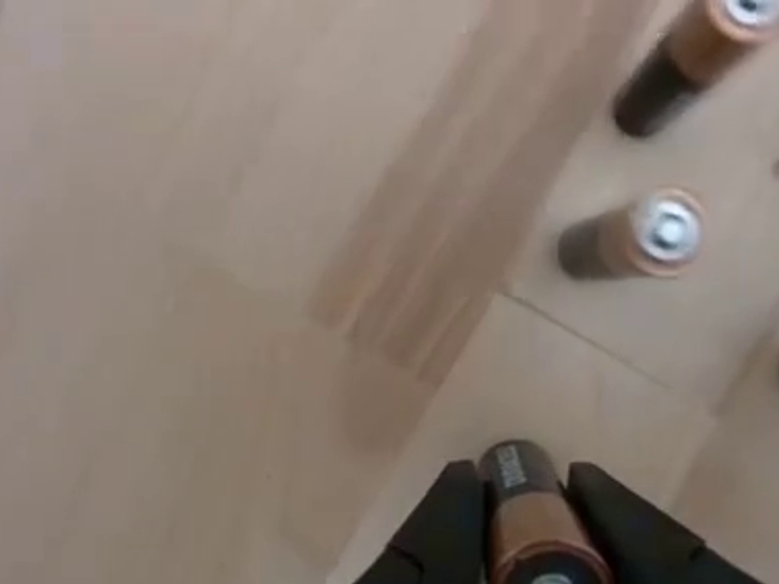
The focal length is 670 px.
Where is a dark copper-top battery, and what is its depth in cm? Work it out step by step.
Position in the image: (525, 541)
Endpoints: (491, 550), (592, 544)
Span in the image = √((592 − 491)² + (550 − 544)²) = 101 px
Actual span ≈ 1.1 cm
Distance = focal length × actual span ÷ span in the image = 670 × 1.1 ÷ 101 = 7.3 cm
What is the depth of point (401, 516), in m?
0.12
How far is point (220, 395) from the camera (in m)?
0.11
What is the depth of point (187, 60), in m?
0.10
